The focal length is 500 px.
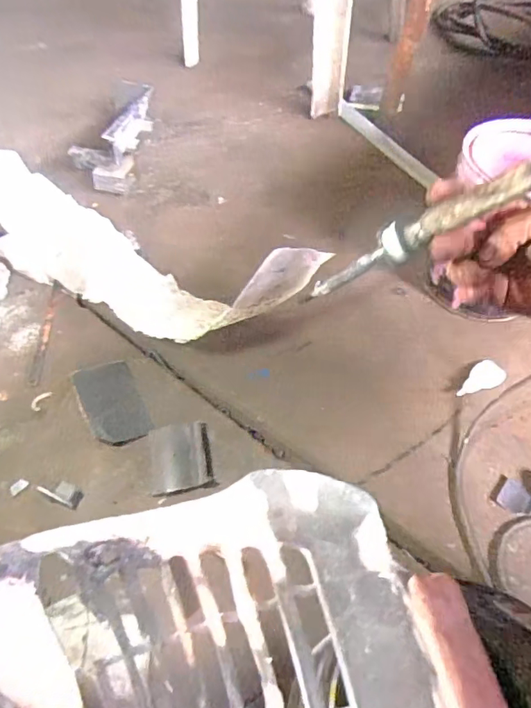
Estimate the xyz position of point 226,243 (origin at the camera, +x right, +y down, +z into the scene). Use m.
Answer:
(-0.060, -0.171, 0.773)

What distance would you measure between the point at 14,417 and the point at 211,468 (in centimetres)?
24.7

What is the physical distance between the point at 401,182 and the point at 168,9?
0.665 meters

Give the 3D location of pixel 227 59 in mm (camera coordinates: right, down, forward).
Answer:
(-79, -623, 1055)

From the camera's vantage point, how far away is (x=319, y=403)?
618 millimetres

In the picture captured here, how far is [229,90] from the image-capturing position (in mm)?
1054

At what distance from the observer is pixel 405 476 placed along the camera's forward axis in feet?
1.814

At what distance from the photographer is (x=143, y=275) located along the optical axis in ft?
2.299

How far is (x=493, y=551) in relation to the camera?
0.505m

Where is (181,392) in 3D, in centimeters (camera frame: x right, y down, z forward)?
(-10.4, 4.8, 61.6)

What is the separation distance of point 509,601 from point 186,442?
0.351 metres

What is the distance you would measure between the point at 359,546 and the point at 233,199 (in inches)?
27.50

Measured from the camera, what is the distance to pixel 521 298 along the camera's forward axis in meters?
0.365

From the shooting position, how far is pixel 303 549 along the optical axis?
0.900ft

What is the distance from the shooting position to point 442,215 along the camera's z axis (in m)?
0.346

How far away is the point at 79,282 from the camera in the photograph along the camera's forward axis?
70.5 centimetres

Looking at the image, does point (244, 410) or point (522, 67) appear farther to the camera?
point (522, 67)

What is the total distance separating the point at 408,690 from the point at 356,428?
1.263ft

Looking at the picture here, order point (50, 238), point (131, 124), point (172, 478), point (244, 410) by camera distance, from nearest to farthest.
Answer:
point (172, 478), point (244, 410), point (50, 238), point (131, 124)

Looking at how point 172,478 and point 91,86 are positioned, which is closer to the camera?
point 172,478

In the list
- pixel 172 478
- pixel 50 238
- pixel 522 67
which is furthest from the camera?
pixel 522 67

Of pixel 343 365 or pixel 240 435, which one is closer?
pixel 240 435

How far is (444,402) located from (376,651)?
417mm
